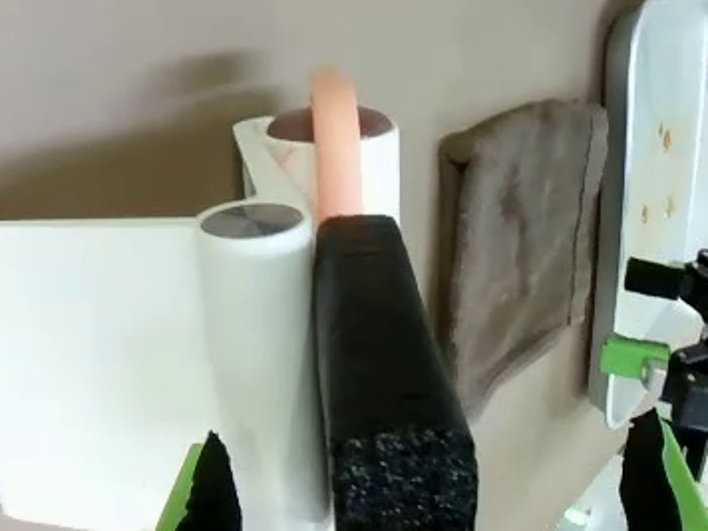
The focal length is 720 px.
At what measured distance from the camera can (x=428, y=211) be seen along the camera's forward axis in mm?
353

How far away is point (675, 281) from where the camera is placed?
0.43 meters

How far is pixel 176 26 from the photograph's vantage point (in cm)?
22.1

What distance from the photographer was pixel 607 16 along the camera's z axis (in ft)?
1.52

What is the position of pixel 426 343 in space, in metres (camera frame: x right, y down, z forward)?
(0.012, 0.013, 0.118)

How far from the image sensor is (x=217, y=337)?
0.523 feet

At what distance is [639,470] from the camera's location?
0.12m

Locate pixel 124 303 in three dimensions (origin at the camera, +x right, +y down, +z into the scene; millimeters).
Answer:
(-57, 10, 173)

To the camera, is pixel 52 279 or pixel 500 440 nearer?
pixel 52 279

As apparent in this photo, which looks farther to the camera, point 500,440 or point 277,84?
point 500,440

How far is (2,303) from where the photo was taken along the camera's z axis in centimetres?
17.7

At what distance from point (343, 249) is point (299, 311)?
0.66 inches

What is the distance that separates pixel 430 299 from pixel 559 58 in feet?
0.58

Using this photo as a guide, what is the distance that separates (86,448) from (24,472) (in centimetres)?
2.8

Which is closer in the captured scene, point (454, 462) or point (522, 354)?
point (454, 462)

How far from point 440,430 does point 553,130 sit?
1.119ft

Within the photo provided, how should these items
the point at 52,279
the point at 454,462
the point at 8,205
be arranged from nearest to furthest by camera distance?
1. the point at 454,462
2. the point at 52,279
3. the point at 8,205

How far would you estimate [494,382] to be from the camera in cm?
42.1

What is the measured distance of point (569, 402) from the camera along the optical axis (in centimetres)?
56.9

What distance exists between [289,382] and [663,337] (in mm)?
638

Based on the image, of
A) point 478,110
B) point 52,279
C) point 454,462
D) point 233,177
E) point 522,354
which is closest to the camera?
point 454,462

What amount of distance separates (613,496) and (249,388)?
82.2 centimetres

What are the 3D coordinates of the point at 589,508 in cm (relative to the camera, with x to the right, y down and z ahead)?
(30.1, 31.7, 86.5)
